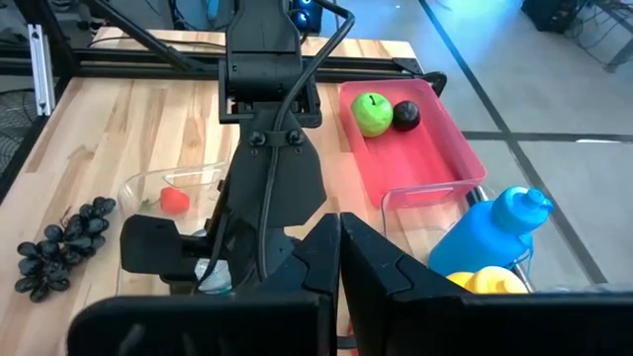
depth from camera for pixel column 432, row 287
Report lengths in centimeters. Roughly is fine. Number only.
6

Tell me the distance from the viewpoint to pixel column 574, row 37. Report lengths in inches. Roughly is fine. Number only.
118

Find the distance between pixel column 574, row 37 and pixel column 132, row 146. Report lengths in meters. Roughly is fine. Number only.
3.89

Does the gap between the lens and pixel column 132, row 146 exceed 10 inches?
Yes.

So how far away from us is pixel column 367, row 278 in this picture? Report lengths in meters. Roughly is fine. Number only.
0.07

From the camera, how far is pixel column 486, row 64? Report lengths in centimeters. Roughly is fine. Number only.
248

